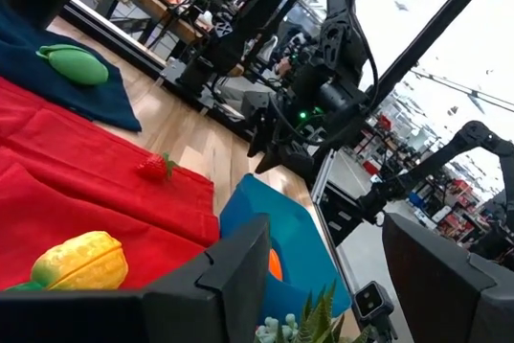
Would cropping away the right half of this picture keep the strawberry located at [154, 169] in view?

yes

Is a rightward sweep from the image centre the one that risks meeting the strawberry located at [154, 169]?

no

